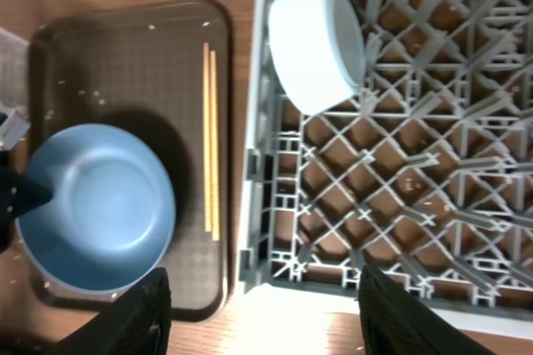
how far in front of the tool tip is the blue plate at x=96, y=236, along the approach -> Around 285 millimetres to go.
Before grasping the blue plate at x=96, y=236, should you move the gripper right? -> nope
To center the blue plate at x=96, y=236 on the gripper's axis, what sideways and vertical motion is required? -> Go 233 millimetres left and 182 millimetres down.
